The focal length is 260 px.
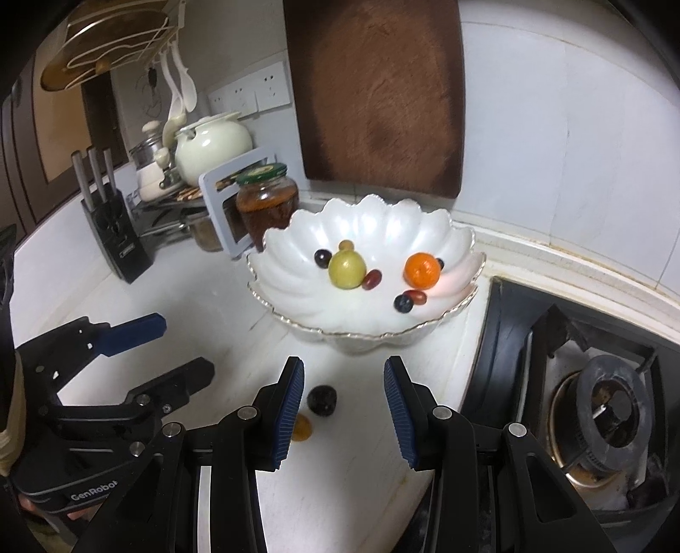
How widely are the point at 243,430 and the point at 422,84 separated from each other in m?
0.374

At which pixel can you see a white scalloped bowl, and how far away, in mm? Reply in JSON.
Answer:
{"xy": [425, 230], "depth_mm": 375}

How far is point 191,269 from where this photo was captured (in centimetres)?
45.2

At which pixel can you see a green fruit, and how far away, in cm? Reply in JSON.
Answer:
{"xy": [347, 269], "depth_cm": 31.6}

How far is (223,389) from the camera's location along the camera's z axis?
25.2cm

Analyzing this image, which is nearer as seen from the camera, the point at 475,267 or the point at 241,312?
the point at 475,267

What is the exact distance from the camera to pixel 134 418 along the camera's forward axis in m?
0.075

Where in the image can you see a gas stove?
[604, 404]

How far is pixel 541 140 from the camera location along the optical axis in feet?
0.737

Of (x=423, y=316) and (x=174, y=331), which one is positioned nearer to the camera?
(x=423, y=316)

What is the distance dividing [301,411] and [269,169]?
332mm

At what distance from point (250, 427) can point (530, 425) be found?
19.6cm

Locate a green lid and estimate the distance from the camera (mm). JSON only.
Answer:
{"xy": [261, 174], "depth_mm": 344}

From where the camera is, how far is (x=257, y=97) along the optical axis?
0.387 metres

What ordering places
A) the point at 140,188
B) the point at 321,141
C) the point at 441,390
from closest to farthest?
the point at 441,390
the point at 321,141
the point at 140,188

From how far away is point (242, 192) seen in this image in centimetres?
36.5

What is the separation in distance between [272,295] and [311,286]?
0.070 metres

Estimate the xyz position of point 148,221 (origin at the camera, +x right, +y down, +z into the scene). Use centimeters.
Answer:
(-53.8, -19.6, 55.7)

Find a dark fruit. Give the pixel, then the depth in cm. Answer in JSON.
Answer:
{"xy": [322, 399], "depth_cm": 21.5}

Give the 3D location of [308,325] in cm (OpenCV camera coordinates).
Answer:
(-3.9, 3.6, 28.7)

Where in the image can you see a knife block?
(115, 230)

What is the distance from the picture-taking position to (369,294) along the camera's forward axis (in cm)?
32.7

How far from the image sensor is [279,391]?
9.2 cm
